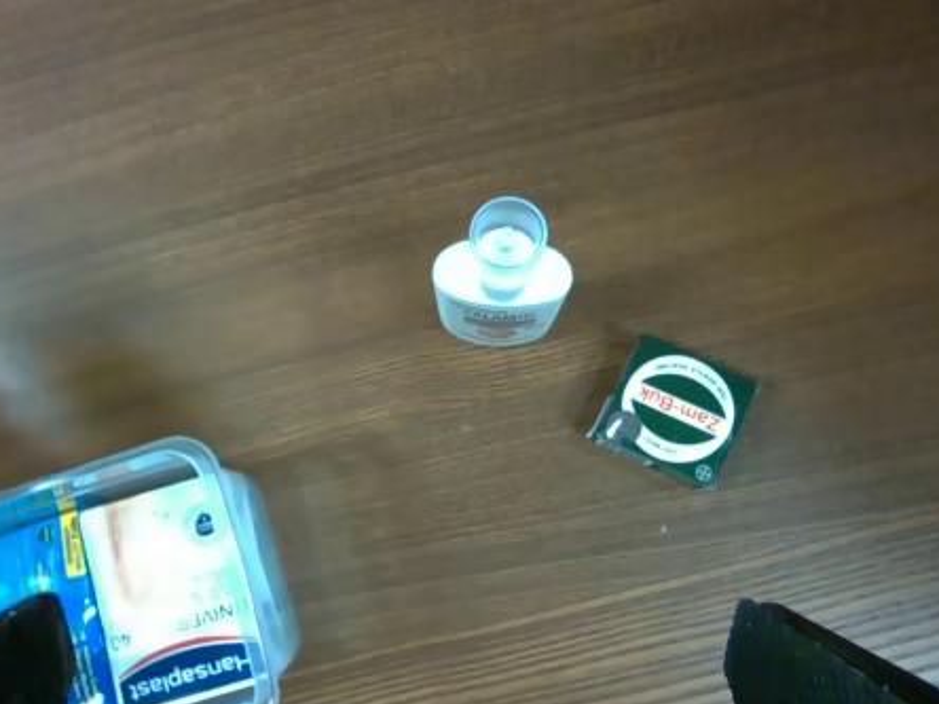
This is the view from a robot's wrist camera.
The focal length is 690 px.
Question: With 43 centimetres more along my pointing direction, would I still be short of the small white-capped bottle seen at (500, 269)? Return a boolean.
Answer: False

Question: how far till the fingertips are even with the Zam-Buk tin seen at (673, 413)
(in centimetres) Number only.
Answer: 24.6

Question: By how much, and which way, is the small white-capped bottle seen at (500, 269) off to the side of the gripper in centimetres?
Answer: right by 3.3

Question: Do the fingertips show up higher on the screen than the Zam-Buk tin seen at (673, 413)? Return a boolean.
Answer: False

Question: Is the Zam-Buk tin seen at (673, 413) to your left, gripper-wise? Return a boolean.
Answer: False

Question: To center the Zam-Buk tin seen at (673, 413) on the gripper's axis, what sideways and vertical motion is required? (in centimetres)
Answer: right by 13.2, down by 9.4

